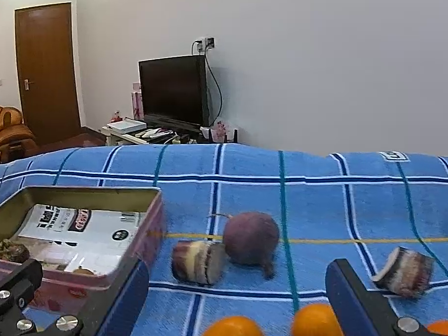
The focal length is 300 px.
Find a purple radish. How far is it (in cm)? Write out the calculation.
Location: (252, 234)
Edges: (222, 239), (275, 247)
Span in the image = √((275 - 222)² + (247 - 239)²) = 54 px
Actual span ≈ 4.6 cm
Depth = focal length · actual span / span in the image = 300 · 4.6 / 54 = 25.6 cm
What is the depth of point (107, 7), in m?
2.688
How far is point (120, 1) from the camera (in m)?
2.443
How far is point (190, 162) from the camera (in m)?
0.377
